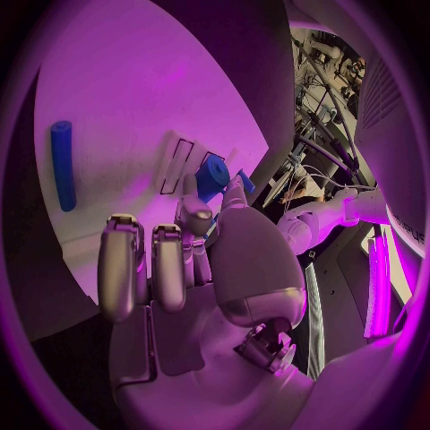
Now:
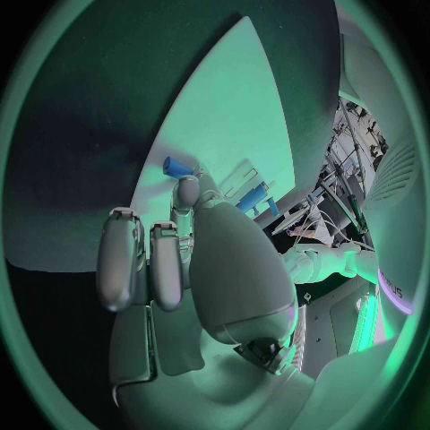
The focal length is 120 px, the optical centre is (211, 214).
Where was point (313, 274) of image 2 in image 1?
[312, 238]
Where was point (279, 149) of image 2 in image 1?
[222, 101]
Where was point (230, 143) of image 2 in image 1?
[128, 124]
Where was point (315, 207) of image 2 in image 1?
[299, 165]
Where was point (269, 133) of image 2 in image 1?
[190, 83]
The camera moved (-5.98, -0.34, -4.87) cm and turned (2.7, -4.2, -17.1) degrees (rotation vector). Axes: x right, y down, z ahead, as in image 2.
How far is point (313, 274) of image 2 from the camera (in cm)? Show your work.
Same point in image 1: (312, 238)
Lens distortion: too large to triangulate
Depth by eye ≈ 30.6 cm
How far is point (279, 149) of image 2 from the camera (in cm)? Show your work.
Same point in image 1: (222, 101)
Lens distortion: too large to triangulate
Depth by eye ≈ 16.1 cm
